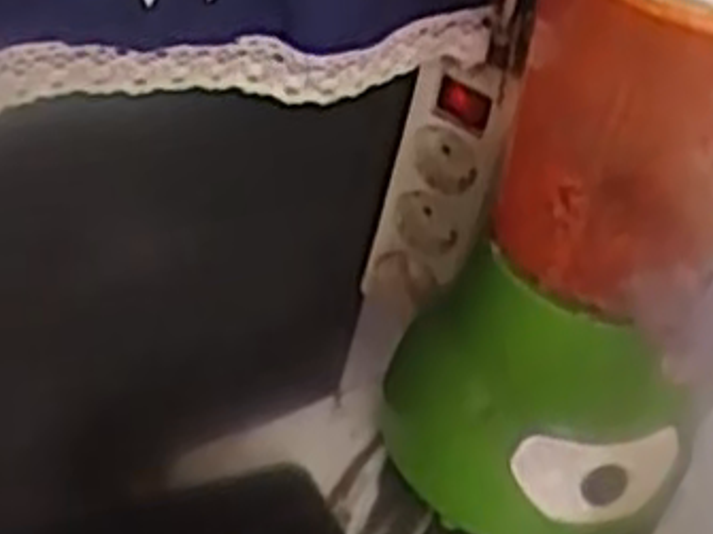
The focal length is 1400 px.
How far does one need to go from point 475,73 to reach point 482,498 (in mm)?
198

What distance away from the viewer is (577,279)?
1.881 ft

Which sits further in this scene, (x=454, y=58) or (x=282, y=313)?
(x=282, y=313)

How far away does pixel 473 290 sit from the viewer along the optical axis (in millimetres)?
632

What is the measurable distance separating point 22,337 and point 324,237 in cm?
17.7

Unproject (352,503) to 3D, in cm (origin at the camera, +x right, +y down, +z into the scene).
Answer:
(-0.2, 11.1, 66.8)

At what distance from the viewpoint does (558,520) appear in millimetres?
634

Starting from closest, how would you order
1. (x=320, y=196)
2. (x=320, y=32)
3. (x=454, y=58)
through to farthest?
(x=320, y=32)
(x=454, y=58)
(x=320, y=196)

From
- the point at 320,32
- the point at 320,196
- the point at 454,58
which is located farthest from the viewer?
the point at 320,196

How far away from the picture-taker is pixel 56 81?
1.694ft

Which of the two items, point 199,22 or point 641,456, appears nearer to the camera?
point 199,22

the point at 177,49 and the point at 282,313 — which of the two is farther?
the point at 282,313

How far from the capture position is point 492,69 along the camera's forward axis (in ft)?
2.17

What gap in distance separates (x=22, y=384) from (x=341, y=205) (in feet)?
0.72

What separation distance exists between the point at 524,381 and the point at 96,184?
22.9 cm

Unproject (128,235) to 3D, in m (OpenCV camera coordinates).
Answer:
(-0.119, -0.017, 0.725)

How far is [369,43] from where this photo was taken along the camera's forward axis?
60.1 cm

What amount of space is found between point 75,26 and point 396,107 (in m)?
0.25

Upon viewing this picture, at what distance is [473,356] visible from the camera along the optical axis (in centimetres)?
63.7

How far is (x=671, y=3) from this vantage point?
0.47 meters

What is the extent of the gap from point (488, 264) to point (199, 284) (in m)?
0.21

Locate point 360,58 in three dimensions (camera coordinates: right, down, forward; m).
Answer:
(0.002, -0.088, 0.587)

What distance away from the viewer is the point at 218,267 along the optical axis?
76.2 centimetres
